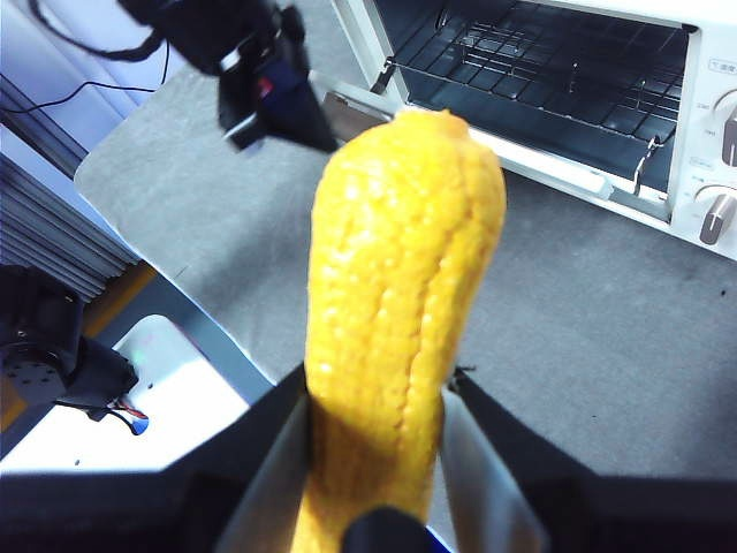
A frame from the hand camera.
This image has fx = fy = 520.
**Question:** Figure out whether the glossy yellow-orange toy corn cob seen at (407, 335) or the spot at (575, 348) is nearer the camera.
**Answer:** glossy yellow-orange toy corn cob seen at (407, 335)

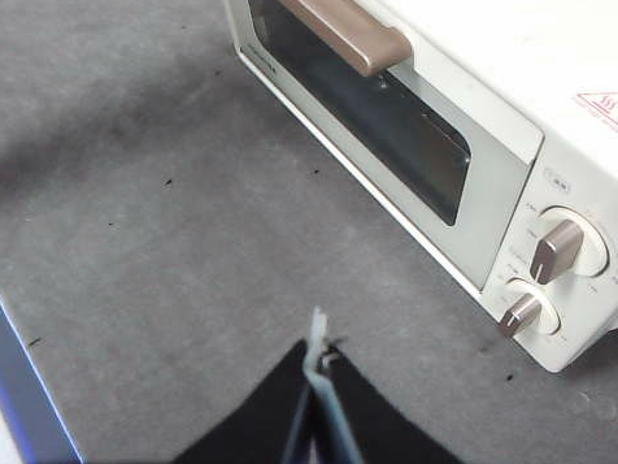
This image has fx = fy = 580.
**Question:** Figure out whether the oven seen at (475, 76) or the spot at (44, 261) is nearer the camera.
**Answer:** oven seen at (475, 76)

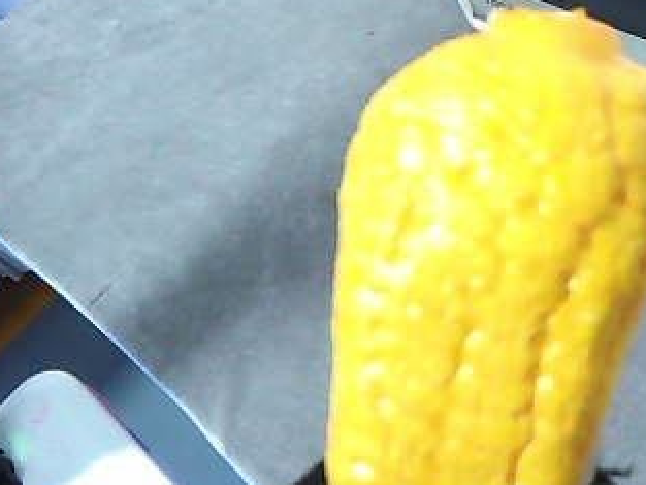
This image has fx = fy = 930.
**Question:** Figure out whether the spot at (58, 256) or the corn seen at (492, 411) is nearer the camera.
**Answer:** corn seen at (492, 411)

